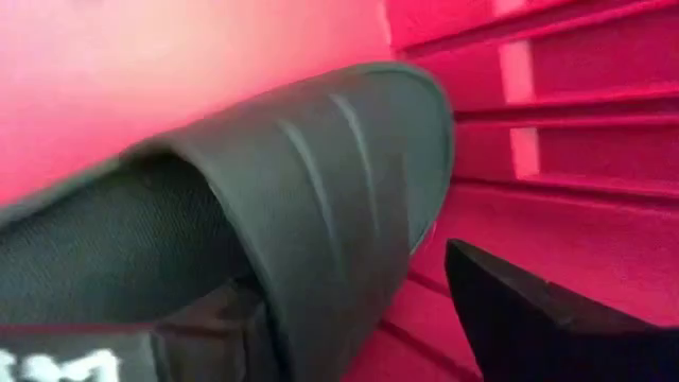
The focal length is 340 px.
- What is the direct line distance between the spot at (345,47) and the spot at (560,139), in inches?
- 3.6 inches
- please estimate depth for the spot at (191,52)
(in inches)
- 4.5 inches
- Along the viewing direction, how far away is the spot at (653,236), in inches?
- 4.1 inches
- What's the z-distance of the spot at (505,18) from the camera, in inches?
- 4.6 inches
